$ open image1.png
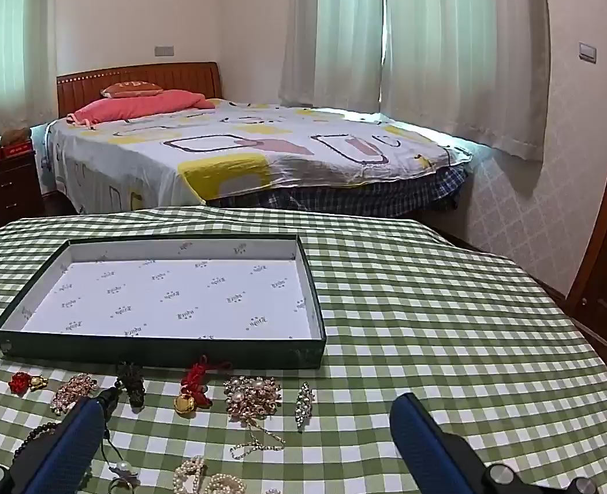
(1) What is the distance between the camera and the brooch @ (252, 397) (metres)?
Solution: 0.25 m
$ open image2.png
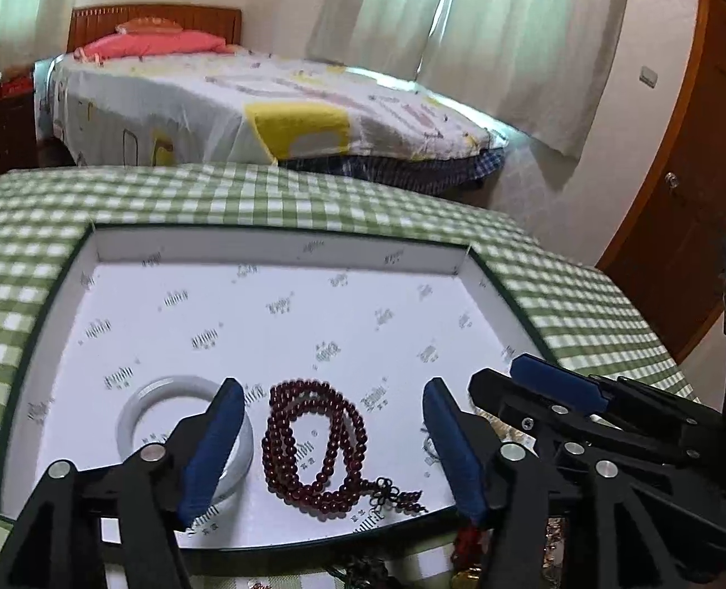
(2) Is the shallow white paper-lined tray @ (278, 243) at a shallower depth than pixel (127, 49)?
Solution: yes
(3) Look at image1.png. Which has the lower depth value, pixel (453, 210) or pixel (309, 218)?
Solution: pixel (309, 218)
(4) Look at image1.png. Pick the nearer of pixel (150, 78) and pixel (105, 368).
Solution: pixel (105, 368)
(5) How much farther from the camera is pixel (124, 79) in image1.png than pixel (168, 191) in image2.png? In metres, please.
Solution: 1.93 m
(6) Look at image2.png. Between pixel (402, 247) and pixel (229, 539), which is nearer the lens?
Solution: pixel (229, 539)
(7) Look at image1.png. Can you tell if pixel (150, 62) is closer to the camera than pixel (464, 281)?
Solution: no
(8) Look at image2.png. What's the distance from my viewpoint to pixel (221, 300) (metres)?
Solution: 0.22 m
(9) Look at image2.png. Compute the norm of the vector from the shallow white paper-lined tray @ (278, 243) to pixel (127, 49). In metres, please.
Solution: 1.90 m
